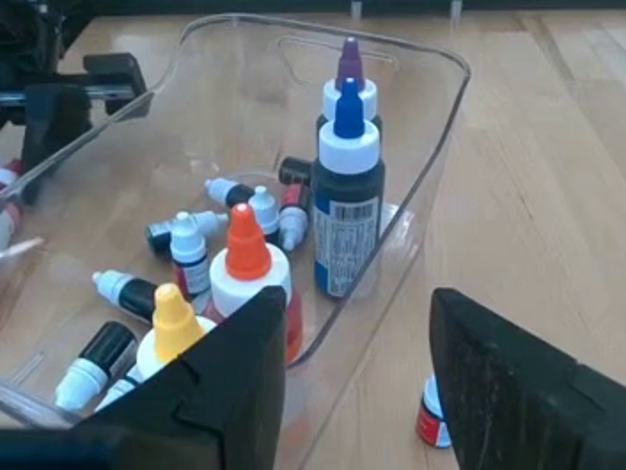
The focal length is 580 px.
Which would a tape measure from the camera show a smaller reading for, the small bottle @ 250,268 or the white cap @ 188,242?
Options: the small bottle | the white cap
the small bottle
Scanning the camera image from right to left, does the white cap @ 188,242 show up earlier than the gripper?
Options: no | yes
no
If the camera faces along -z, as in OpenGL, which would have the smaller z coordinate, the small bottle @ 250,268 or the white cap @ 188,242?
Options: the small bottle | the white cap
the white cap
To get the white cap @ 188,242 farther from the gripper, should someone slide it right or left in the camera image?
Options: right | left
left
